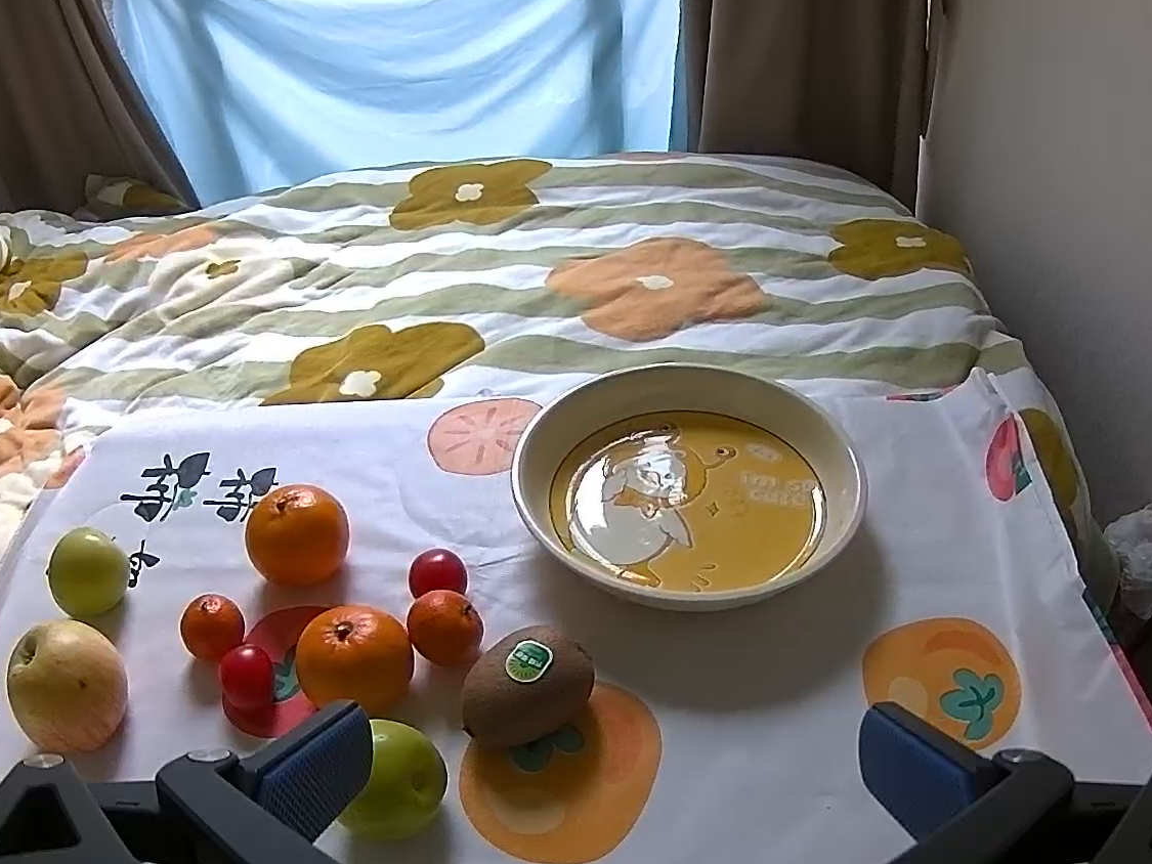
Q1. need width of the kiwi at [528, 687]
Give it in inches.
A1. It measures about 2.5 inches.

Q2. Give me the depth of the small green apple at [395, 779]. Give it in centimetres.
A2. 29.0 centimetres.

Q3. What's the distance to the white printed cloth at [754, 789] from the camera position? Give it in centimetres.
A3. About 32.8 centimetres from the camera.

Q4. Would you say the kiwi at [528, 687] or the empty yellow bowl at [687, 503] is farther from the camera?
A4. I think the empty yellow bowl.

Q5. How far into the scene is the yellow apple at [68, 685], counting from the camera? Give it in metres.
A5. I'd estimate 0.309 metres.

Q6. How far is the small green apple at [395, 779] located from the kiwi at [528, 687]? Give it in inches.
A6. It's about 2.9 inches.

